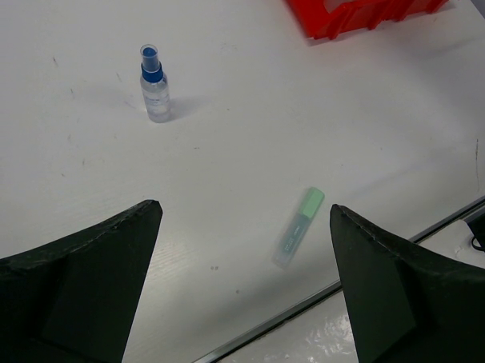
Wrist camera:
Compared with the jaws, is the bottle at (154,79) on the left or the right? left
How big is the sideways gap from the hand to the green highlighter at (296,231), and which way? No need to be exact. 59mm to the right, more or less.
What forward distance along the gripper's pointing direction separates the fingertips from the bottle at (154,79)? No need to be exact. 218mm or so.
